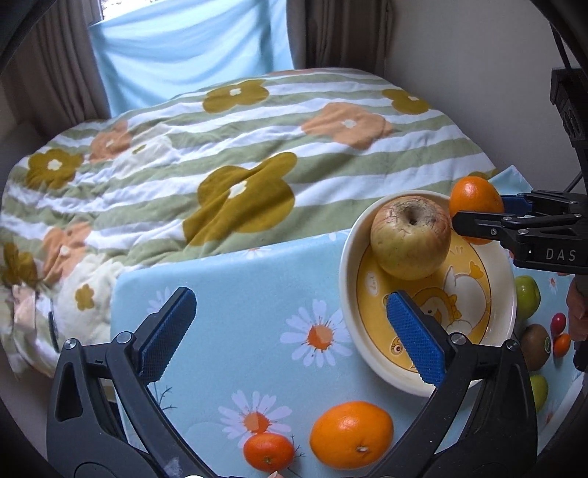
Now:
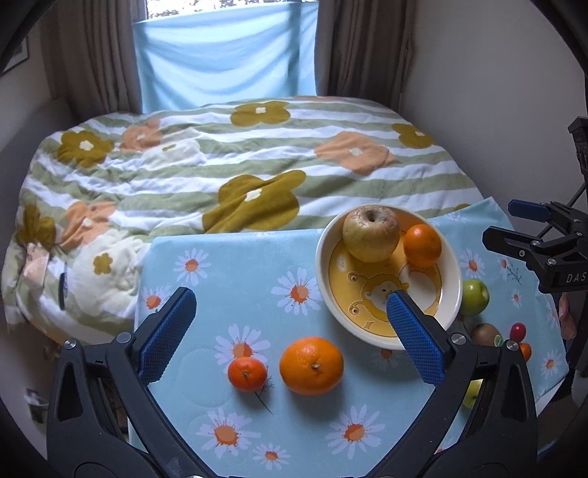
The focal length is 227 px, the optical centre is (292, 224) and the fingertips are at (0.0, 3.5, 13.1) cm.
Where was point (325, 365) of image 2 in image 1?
[373, 443]
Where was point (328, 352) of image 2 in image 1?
[375, 426]
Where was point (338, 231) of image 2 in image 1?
[364, 239]
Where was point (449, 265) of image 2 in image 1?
[498, 263]
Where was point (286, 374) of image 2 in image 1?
[322, 458]
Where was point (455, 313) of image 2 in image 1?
[512, 323]
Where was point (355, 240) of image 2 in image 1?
[397, 256]
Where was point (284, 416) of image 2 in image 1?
out of view
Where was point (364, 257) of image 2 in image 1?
[407, 275]
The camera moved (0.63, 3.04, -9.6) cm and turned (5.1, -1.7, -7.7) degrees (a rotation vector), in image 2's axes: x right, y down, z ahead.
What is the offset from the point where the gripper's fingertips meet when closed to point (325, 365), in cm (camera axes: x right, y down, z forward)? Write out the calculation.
Same point in image 1: (373, 443)
Lens distortion: too large to triangulate
Estimated depth ≈ 16.7 cm
Right of the camera ≈ 2.8 cm
Down from the camera ≈ 12.1 cm
From the fingertips = (right, down, depth) - fingertips = (2.8, 12.1, 16.7) - (0.0, 3.5, 13.1) = (2.8, 8.6, 3.6) cm
Between the fingers? no
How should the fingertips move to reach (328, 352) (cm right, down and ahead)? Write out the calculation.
Same point in image 1: (375, 426)
Lens distortion: too large to triangulate
Estimated depth ≈ 17.6 cm
Right of the camera ≈ 3.1 cm
Down from the camera ≈ 11.3 cm
From the fingertips = (right, down, depth) - fingertips = (3.1, 11.3, 17.6) - (0.0, 3.5, 13.1) = (3.1, 7.8, 4.5) cm
Between the fingers? no
